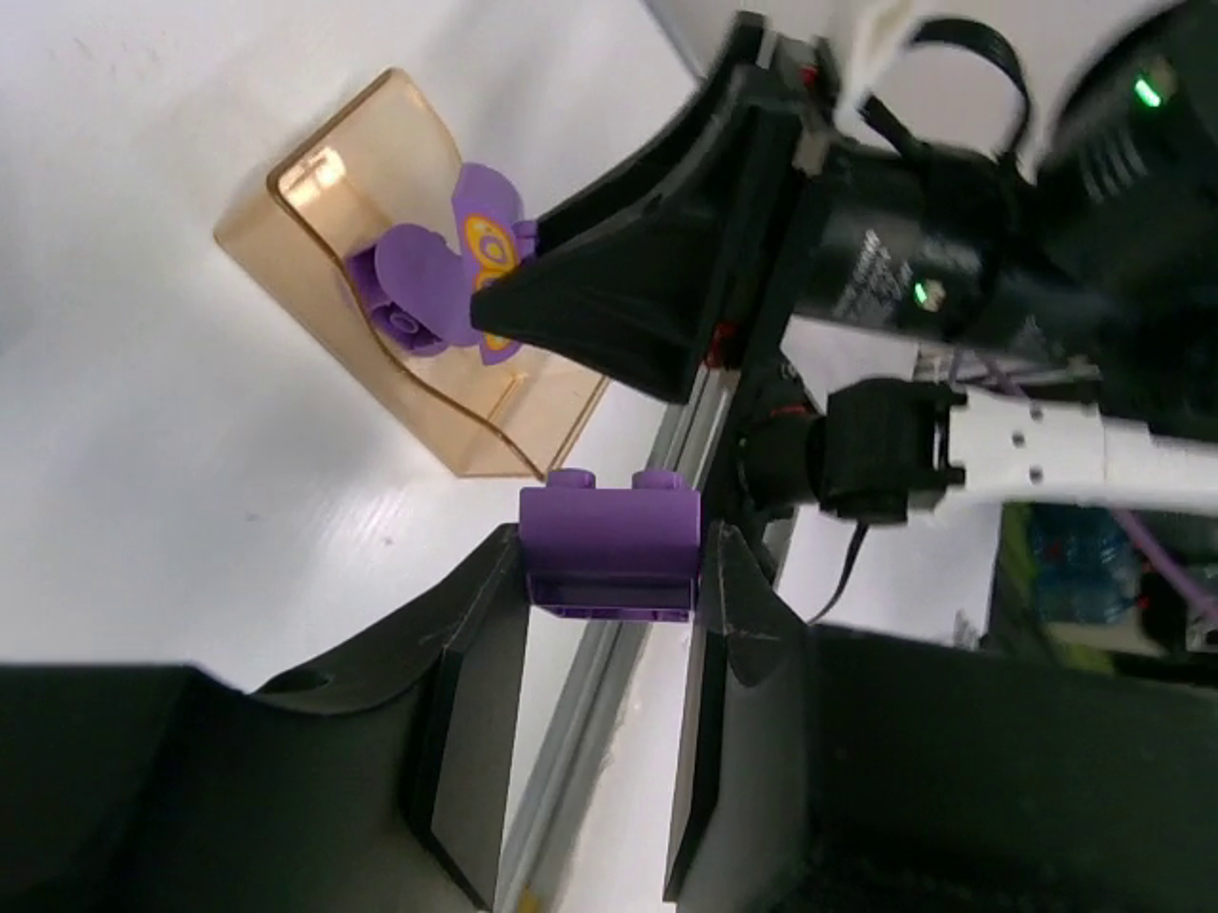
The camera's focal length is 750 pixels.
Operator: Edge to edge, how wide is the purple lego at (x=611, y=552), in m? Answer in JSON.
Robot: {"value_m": 0.031}
